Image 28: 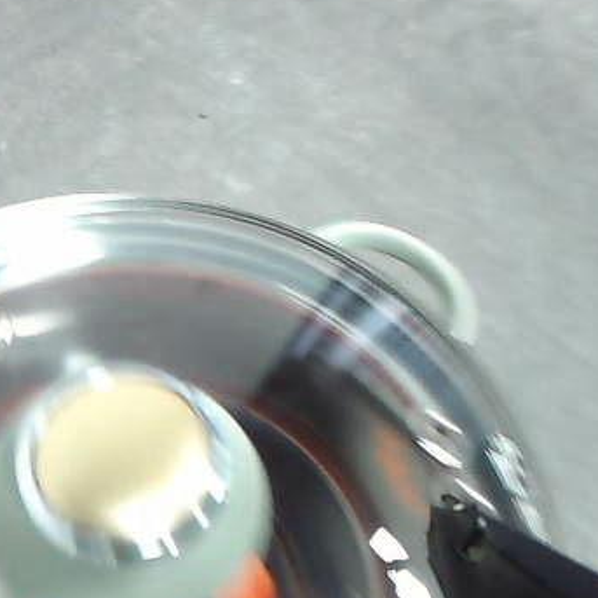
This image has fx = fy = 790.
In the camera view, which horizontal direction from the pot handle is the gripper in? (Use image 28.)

Left.

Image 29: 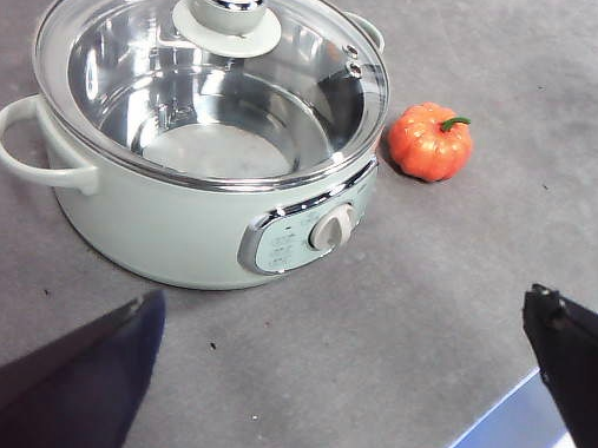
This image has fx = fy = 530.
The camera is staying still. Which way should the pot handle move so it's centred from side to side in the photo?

Right.

